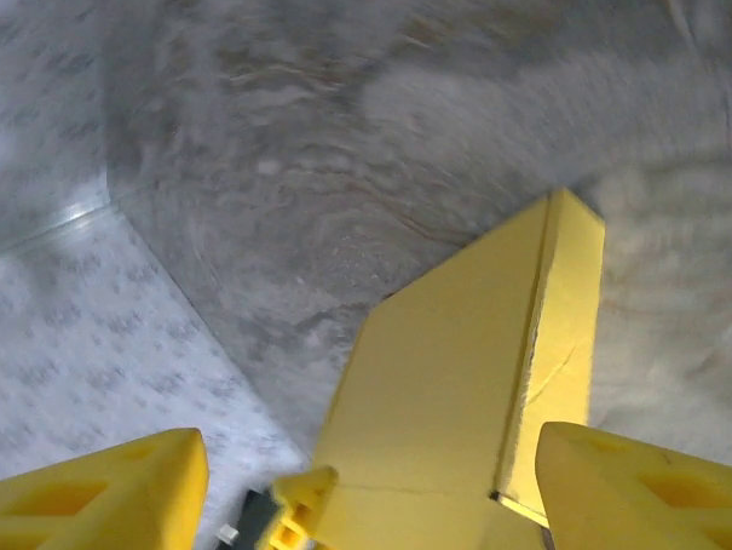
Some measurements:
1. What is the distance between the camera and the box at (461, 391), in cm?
20.1
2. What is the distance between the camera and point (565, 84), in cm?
19.5
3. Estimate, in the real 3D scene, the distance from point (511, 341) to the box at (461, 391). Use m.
0.032
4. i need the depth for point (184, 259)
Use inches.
26.7
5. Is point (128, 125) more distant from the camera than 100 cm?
no
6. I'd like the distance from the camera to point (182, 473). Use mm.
84
